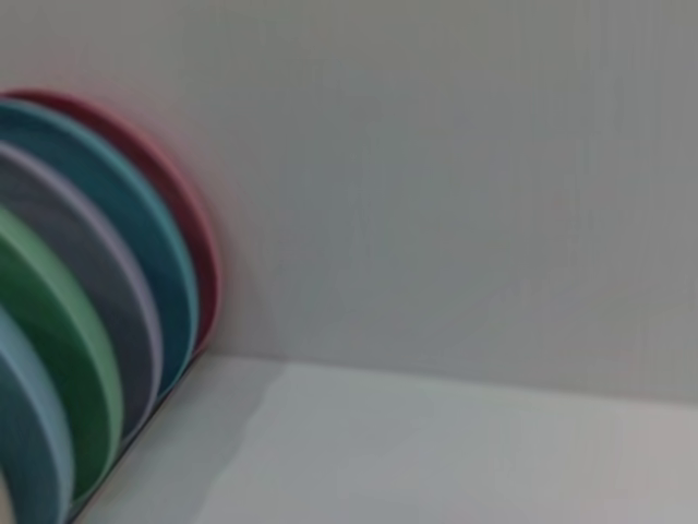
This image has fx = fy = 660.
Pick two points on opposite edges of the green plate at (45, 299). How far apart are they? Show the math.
Real size ≈ 11.9 cm
Opposite edges: (15, 216), (109, 466)
Size in the image = √((109 - 15)² + (466 - 216)²) = 267 px
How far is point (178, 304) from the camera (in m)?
0.330
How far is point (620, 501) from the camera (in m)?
0.306
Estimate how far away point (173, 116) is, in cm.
35.1
